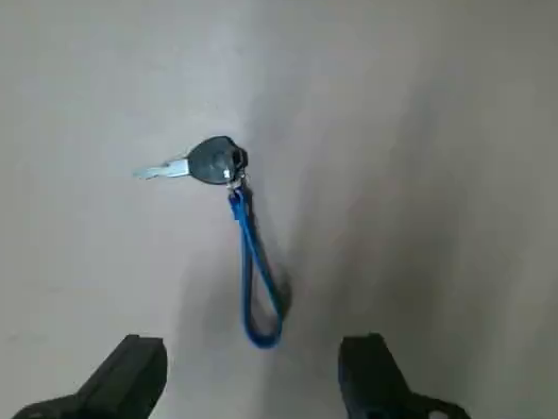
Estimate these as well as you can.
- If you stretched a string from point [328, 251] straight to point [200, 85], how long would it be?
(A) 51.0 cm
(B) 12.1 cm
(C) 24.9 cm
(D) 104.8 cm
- (B) 12.1 cm
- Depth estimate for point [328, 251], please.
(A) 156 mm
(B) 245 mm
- (B) 245 mm
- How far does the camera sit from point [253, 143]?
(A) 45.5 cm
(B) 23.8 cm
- (B) 23.8 cm
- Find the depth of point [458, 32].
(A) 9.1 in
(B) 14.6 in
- (A) 9.1 in
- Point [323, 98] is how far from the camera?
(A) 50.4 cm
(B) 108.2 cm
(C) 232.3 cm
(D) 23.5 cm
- (D) 23.5 cm
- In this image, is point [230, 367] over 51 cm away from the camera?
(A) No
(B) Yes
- (A) No
